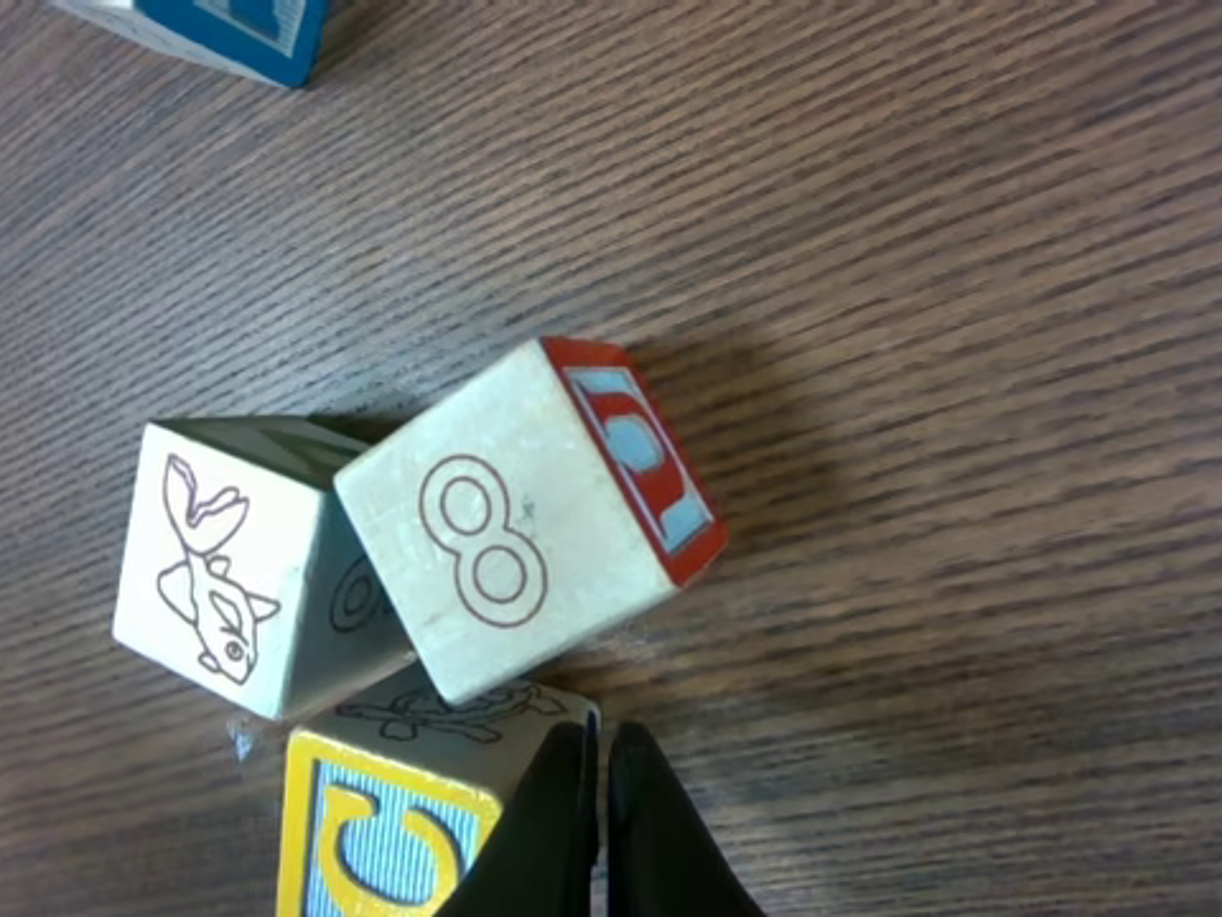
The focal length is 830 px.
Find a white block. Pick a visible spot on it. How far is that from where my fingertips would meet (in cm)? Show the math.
Where the fingertips would meet: pixel (598, 760), depth ≈ 9.5 cm
White block: pixel (482, 533), depth ≈ 8.7 cm
Forward = object depth − fingertip depth = 8.7 − 9.5 = -0.8 cm
Right of the fingertips ≈ -1.2 cm
Down from the fingertips ≈ -2.7 cm
Distance = √(forward² + right² + down²) = √((-0.8)² + (-1.2)² + (-2.7)²) = 3.1 cm
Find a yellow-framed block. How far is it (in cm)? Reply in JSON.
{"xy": [385, 841], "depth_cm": 9.5}
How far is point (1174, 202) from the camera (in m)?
0.09
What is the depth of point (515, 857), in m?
0.06
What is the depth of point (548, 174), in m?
0.11
